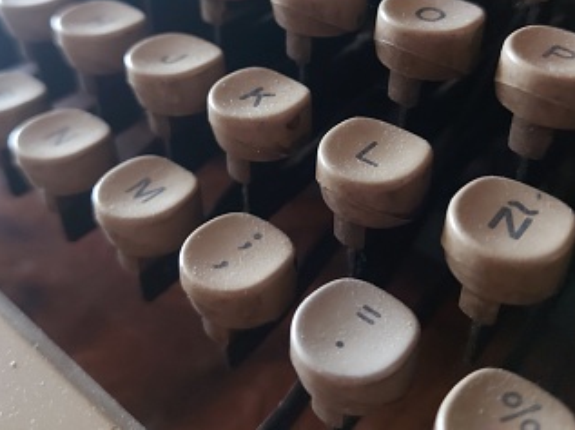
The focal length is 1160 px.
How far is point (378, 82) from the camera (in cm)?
17.1
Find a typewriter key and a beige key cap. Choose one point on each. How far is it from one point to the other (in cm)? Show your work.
Typewriter key: at (370, 178), depth ≈ 13.1 cm
Beige key cap: at (506, 245), depth ≈ 12.2 cm
Difference in the image plane ≈ 1.5 cm
Depth difference = 13.1 - 12.2 = 0.9 cm
Total distance = √(difference in the image plane² + depth difference²) = √(1.5² + 0.9²) = 1.7 cm
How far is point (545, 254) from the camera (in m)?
0.12
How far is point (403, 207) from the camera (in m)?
0.13
